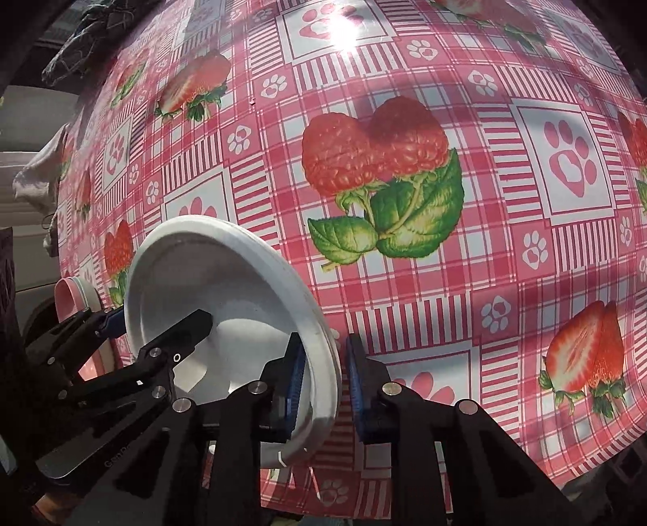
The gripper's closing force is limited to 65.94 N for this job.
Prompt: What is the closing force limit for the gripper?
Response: 65.94 N

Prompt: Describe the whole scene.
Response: A black robotic gripper is at a white bowl over a table covered with a red and white patterned cloth. The cloth is printed with strawberries, raspberries, paw prints, stripes and checks. Something pink and round is partly hidden at the left, behind the gripper.

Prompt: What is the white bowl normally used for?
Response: Holding or serving food

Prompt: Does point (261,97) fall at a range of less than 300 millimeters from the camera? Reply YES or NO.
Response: YES.

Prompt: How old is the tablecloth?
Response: Can't tell from the photo

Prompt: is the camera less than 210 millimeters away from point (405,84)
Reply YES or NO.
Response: YES.

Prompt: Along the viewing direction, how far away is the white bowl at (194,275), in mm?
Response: 122 millimeters.

